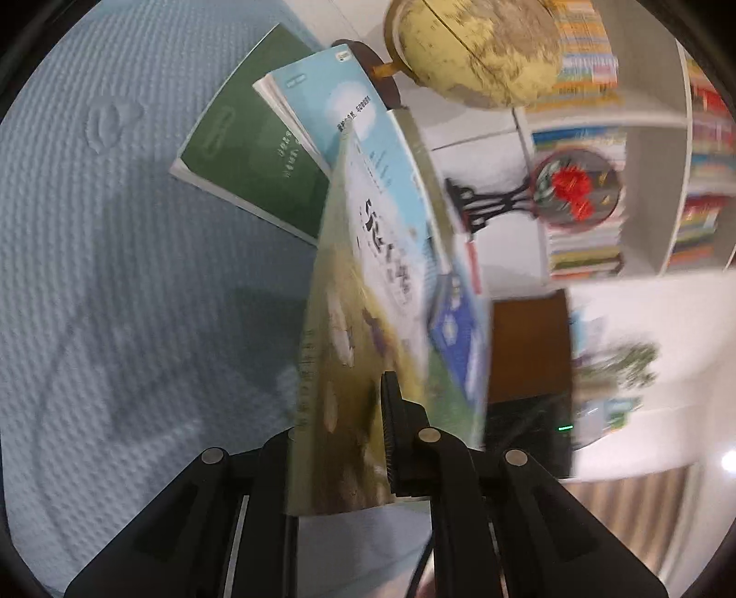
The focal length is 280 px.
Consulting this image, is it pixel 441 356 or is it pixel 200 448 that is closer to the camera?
pixel 200 448

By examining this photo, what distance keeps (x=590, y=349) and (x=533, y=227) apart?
459 millimetres

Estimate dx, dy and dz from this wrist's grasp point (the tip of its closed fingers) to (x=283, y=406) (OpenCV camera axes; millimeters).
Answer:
(-44, 20, 14)

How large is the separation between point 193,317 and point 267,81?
0.469ft

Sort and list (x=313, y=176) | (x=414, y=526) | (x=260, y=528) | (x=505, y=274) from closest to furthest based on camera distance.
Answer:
1. (x=260, y=528)
2. (x=313, y=176)
3. (x=414, y=526)
4. (x=505, y=274)

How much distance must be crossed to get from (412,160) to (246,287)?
24.7 centimetres

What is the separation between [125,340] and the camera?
81mm

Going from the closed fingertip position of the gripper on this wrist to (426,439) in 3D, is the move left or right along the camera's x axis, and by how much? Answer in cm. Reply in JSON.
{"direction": "right", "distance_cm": 1.9}

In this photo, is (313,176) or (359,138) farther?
(359,138)

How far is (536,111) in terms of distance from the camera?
0.341 metres

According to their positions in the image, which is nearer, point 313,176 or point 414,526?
point 313,176

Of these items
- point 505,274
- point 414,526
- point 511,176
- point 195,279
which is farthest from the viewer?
point 505,274

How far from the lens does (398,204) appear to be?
0.250 meters

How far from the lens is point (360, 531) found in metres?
0.182

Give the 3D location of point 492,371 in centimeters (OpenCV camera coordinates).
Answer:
(34.9, 17.7, 70.2)

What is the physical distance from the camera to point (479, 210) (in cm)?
52.8

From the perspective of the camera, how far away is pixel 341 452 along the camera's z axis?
84 millimetres

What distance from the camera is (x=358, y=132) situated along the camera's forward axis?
0.648ft

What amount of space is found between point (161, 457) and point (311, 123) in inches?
7.97

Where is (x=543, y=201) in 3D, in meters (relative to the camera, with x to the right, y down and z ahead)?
(0.353, -0.208, 0.449)

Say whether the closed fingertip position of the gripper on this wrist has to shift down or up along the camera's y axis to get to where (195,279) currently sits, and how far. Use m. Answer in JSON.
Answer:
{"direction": "up", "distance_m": 0.047}

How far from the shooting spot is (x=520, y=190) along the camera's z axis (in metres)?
0.449

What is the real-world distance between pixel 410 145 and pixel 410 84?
185 mm

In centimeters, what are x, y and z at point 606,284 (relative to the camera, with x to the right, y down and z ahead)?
(69.8, -6.6, 59.4)

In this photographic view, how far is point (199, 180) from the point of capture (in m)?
0.107

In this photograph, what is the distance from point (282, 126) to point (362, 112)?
0.102 m

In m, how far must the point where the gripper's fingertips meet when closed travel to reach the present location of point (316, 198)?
0.112
